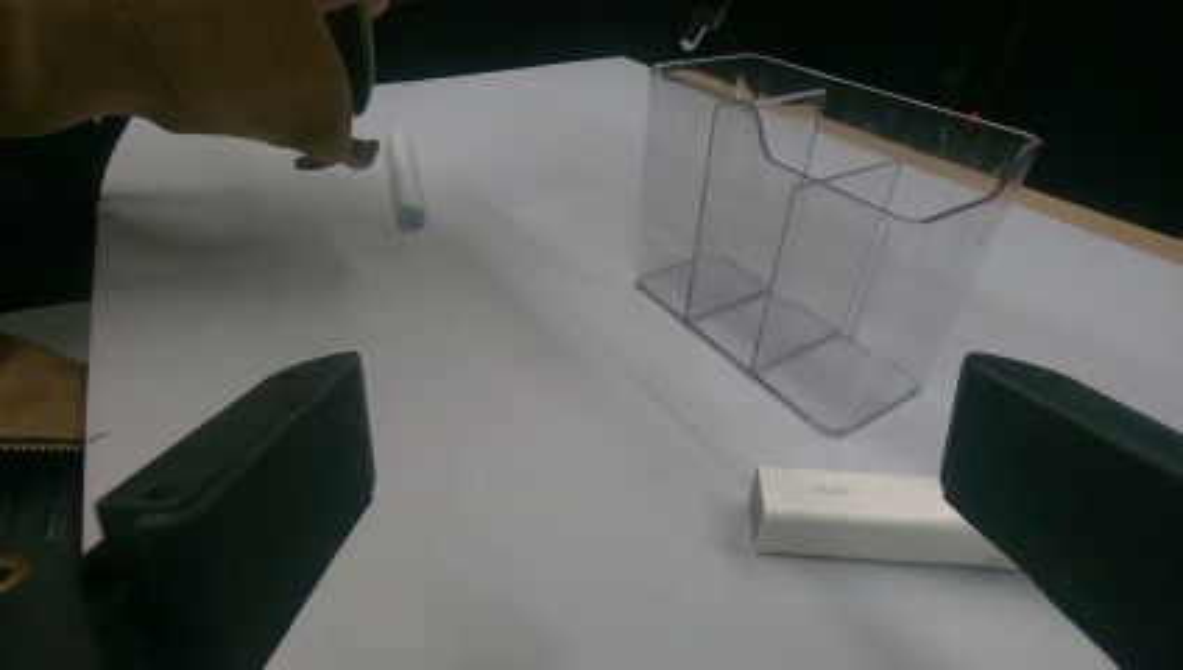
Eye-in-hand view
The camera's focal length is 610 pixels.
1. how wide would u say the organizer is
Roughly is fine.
The organizer: about 13 cm.
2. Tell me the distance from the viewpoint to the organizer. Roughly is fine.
Its depth is about 18 cm.
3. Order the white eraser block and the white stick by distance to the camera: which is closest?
Closer: the white eraser block
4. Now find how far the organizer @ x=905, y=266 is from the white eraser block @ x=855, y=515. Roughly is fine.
Close to 7 cm.
